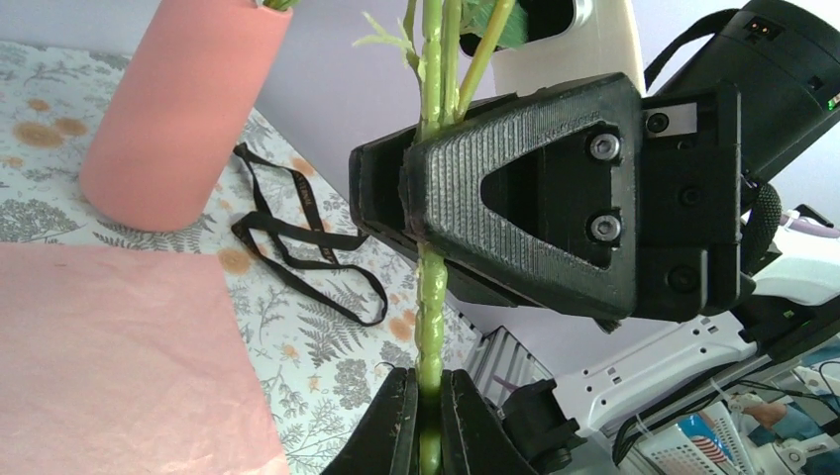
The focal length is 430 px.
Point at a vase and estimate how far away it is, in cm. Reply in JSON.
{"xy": [196, 71], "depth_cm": 36.3}
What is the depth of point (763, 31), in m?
0.163
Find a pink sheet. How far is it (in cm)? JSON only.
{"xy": [132, 398], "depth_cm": 34.6}
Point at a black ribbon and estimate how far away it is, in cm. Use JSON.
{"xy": [258, 222], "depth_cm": 57.3}
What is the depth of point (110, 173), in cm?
41.3
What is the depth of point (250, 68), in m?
0.384
